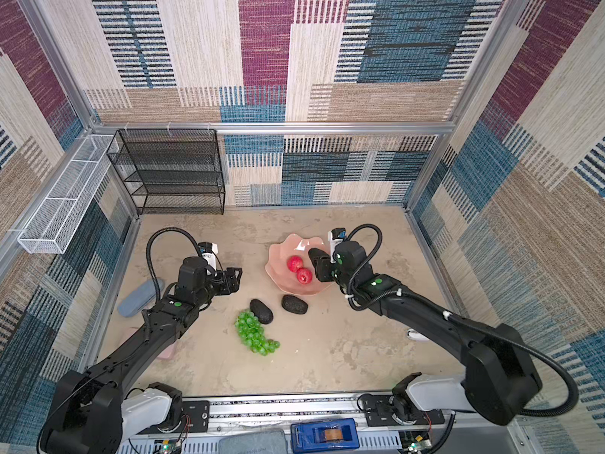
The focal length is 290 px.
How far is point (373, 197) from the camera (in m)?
1.25
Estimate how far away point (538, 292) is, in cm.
69.1
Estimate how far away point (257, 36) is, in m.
0.77
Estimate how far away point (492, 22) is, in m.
0.76
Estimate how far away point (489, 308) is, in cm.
84.5
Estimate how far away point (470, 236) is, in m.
0.92
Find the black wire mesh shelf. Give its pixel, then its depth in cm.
(159, 170), 111.7 cm
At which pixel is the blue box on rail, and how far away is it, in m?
(333, 434), 0.668 m
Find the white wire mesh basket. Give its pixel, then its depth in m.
(49, 227), 0.720 m
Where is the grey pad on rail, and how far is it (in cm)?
(266, 441), 68.7 cm
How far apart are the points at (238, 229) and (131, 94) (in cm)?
58.3
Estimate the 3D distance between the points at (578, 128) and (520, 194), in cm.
18.0
